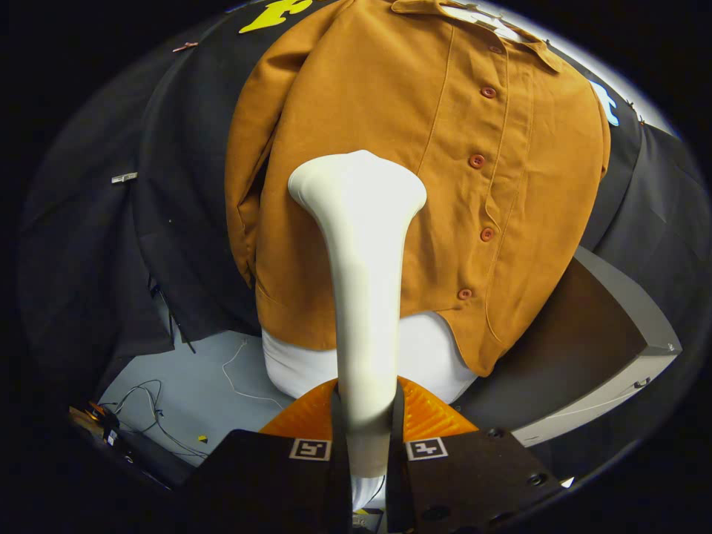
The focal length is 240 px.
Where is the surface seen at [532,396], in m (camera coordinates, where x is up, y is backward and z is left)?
(-0.176, -0.191, -0.208)

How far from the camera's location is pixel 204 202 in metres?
0.615

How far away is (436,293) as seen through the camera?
0.240 meters

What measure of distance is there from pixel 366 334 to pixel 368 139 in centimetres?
17.9

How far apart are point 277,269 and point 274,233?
0.140 feet

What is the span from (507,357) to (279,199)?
35.9 cm

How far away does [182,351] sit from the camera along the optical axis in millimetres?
1116

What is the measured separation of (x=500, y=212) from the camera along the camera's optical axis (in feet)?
0.668

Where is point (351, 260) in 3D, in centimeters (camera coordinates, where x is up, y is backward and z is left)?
(0.3, -11.5, 0.2)

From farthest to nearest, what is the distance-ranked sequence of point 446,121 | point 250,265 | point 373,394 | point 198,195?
1. point 198,195
2. point 250,265
3. point 446,121
4. point 373,394

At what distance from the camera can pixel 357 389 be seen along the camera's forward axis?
0.103m

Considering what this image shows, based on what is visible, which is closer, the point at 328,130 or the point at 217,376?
the point at 328,130

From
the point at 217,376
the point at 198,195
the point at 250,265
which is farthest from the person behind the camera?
the point at 217,376

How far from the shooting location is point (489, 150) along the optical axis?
17.6 centimetres

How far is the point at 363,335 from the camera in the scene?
0.108 meters

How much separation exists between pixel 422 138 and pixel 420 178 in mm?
43

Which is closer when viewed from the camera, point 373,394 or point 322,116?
point 373,394

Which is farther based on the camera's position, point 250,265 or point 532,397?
point 250,265

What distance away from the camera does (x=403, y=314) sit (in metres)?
0.252

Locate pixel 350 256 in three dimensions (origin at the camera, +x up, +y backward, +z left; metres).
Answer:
(0.005, -0.115, 0.003)

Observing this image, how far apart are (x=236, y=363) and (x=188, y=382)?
357 mm

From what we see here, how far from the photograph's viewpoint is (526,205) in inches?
7.69

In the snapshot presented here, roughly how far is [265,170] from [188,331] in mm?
1287
